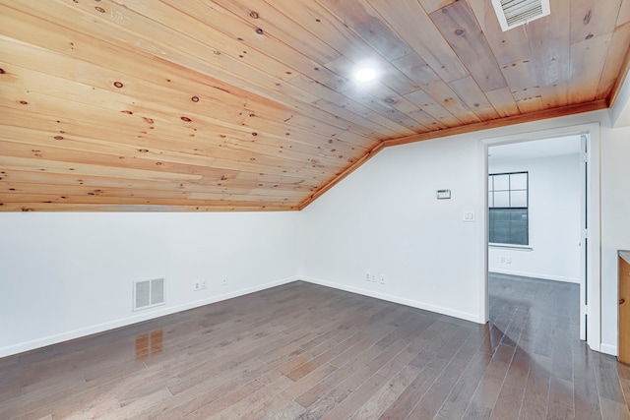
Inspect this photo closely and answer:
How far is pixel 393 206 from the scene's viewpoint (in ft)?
12.6

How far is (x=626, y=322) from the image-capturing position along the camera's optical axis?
2322 mm

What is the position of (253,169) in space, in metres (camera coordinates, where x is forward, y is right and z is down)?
(3.25, -0.68, -0.45)

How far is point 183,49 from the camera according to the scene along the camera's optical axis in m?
1.62

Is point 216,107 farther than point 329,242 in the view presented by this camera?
No

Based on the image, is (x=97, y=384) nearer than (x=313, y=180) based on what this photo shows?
Yes

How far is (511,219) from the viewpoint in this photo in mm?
5660

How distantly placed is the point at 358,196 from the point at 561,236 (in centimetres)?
368

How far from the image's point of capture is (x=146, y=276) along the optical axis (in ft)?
10.8

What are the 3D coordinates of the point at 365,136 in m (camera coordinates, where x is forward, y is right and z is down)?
(3.46, 0.60, -0.87)

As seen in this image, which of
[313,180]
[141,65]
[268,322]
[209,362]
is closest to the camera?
[141,65]

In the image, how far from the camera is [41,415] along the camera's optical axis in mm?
1771

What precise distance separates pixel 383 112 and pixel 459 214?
4.90ft

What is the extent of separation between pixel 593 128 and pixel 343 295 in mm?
3228

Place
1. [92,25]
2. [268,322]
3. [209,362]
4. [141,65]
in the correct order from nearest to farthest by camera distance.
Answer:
[92,25], [141,65], [209,362], [268,322]

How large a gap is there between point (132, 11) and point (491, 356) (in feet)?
11.0

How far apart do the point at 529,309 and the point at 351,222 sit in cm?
245

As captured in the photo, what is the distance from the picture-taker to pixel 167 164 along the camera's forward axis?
2.63 metres

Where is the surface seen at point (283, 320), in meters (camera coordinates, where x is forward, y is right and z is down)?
(3.29, -0.36, 1.24)

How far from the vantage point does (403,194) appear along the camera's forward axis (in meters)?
3.75

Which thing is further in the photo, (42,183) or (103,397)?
(42,183)

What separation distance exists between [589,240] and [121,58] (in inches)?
148

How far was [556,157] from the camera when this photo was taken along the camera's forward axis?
5.04 meters
